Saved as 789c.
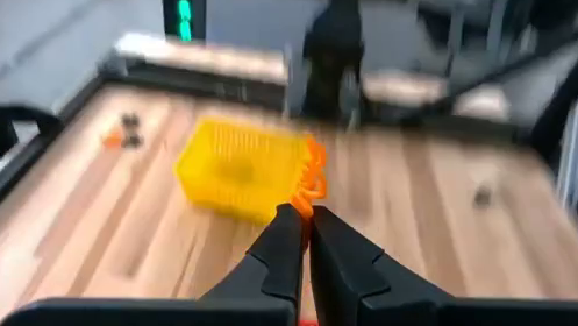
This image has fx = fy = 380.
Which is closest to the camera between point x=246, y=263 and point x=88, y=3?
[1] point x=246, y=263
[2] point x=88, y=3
1
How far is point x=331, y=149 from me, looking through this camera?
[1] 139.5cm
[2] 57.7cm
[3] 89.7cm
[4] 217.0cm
2
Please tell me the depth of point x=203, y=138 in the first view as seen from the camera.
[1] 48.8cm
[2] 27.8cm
1
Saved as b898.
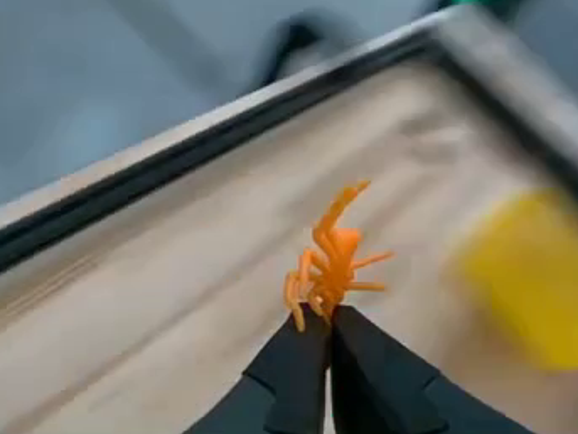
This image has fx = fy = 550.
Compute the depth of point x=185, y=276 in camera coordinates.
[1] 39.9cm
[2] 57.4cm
1
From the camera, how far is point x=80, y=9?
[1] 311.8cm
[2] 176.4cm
2
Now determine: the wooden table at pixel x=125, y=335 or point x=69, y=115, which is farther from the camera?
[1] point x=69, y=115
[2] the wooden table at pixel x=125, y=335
1
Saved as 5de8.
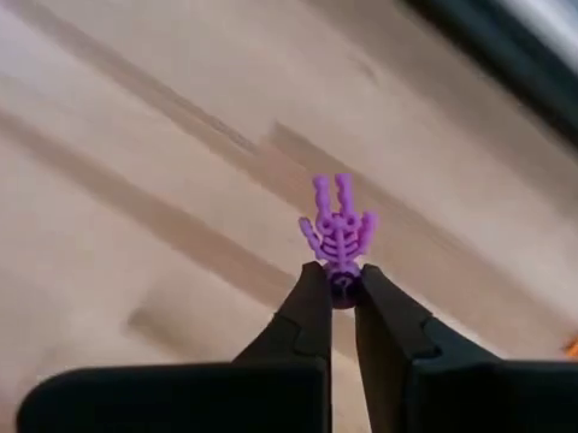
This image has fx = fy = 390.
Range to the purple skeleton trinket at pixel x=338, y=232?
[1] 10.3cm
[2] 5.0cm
1
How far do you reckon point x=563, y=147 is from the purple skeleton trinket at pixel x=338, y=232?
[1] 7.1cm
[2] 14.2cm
2
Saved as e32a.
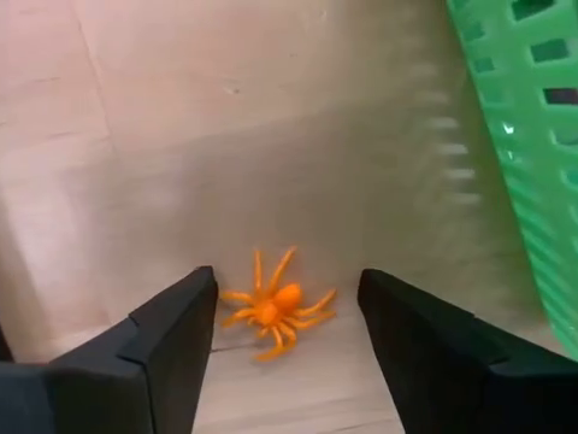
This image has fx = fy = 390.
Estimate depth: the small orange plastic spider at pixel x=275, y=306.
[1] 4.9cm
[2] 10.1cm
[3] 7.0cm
2
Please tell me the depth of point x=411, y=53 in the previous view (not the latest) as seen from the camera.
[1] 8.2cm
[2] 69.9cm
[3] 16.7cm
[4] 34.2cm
3
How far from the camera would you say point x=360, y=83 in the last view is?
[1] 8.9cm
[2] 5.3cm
1
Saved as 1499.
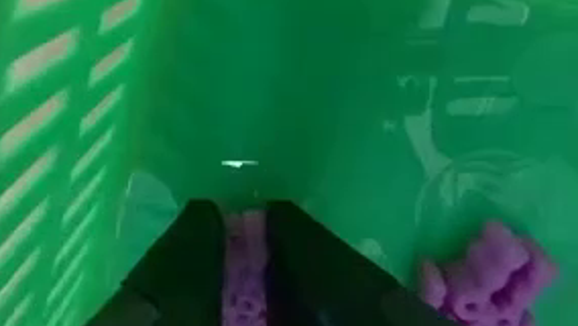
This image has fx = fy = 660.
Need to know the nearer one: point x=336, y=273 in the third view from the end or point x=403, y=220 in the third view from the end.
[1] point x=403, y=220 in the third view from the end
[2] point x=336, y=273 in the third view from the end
2
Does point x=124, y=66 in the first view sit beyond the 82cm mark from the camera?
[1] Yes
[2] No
2
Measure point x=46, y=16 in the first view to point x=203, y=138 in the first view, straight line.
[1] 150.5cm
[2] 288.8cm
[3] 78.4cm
2
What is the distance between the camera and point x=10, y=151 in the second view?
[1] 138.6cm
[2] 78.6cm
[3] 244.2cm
1
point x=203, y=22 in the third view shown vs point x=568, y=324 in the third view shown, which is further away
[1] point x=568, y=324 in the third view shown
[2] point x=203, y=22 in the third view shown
1
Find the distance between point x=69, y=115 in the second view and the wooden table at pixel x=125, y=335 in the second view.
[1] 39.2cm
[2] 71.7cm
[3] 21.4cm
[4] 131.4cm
4
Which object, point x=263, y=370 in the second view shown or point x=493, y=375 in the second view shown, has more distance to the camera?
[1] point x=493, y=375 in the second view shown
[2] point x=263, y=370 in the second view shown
1
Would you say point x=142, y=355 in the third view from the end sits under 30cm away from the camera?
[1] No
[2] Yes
2
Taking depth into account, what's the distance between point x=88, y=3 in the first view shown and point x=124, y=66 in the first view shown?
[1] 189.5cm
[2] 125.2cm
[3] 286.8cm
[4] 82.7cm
3
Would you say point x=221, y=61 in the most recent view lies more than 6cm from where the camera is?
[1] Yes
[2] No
1
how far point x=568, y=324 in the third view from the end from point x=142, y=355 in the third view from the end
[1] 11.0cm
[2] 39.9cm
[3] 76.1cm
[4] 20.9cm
4
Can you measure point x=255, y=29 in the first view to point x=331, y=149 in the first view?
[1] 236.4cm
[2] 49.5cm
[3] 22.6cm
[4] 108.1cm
4
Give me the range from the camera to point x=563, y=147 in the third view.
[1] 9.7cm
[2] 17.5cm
2
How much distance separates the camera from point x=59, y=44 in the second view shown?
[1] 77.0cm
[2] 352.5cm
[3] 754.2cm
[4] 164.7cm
4
